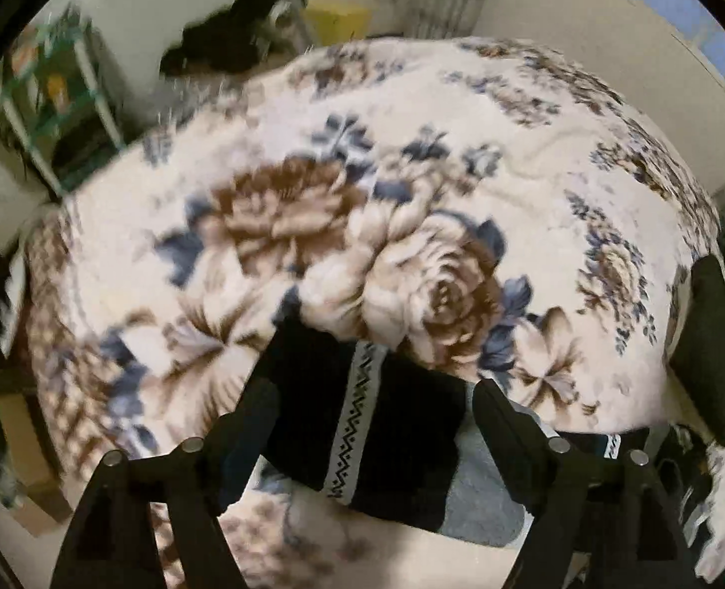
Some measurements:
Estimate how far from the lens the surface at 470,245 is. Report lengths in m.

0.272 meters

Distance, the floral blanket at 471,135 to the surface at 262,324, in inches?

13.3 inches

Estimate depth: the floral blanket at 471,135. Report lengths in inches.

13.5 inches

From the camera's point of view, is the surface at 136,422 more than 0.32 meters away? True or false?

false

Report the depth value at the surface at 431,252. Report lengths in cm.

26.2 centimeters

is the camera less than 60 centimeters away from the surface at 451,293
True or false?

true

